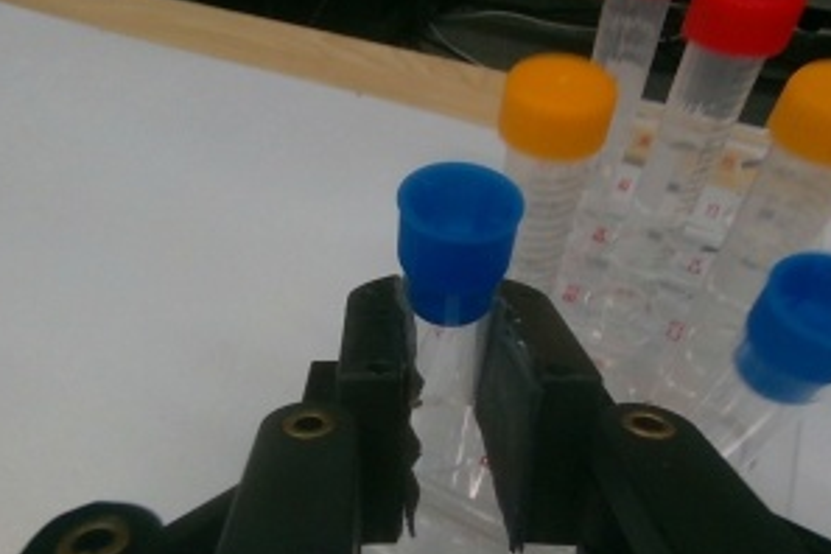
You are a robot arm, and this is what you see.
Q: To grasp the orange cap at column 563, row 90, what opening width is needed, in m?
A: My estimate is 0.020 meters.
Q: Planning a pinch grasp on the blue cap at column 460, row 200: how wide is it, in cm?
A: roughly 1.2 centimeters
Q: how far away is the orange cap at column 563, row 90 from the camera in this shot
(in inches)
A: The depth is 4.3 inches.
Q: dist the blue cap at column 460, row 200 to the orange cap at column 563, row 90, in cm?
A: It's about 5.6 centimeters.
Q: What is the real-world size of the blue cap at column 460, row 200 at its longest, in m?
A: My estimate is 0.019 meters.
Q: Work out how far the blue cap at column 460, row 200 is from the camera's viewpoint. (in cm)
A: Its depth is about 6.8 centimeters.
